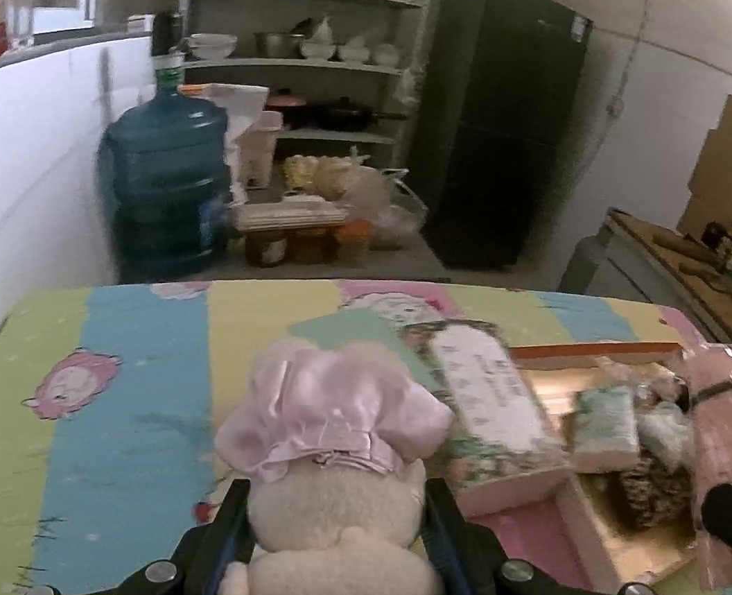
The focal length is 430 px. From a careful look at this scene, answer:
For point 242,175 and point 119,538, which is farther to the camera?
point 242,175

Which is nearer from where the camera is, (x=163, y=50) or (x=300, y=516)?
(x=300, y=516)

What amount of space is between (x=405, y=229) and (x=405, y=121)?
0.985m

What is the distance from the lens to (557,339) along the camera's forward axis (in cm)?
43.5

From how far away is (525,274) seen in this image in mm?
2250

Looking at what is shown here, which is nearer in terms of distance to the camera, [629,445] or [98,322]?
[629,445]

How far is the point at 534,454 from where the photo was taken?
9.00 inches

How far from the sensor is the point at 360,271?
1.009 meters

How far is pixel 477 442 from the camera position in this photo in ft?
0.764

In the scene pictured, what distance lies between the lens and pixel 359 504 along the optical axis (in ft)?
0.273

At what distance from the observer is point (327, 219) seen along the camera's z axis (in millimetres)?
971

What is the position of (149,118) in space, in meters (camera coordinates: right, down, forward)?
(-0.422, -0.385, 0.732)

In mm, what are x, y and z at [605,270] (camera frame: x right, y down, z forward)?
(780, -119, 1240)

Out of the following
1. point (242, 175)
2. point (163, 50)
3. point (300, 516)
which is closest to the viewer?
point (300, 516)

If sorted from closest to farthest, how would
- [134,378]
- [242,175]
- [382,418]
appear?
[382,418] < [134,378] < [242,175]

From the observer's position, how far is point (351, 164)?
119.2 cm

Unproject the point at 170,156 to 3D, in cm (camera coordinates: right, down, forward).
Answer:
(-38.6, -30.3, 77.2)

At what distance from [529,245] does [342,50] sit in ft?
4.660

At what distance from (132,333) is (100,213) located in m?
0.552

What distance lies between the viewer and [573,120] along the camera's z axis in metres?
1.911

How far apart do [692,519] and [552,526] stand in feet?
0.547

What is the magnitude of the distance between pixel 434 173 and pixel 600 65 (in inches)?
42.47

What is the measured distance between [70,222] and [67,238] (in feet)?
0.114
